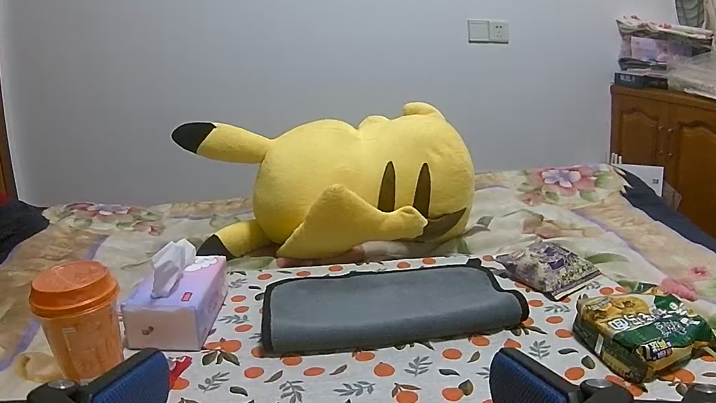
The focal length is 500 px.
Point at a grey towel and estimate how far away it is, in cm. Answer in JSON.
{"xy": [388, 309], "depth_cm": 57.7}
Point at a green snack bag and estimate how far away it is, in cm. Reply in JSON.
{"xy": [643, 325], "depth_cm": 44.7}
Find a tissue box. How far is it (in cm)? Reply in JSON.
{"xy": [177, 305], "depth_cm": 52.1}
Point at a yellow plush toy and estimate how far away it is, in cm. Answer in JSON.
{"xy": [362, 191], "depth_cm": 82.1}
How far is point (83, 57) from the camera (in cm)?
170.7
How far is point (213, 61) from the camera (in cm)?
176.4
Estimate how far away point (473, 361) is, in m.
0.49
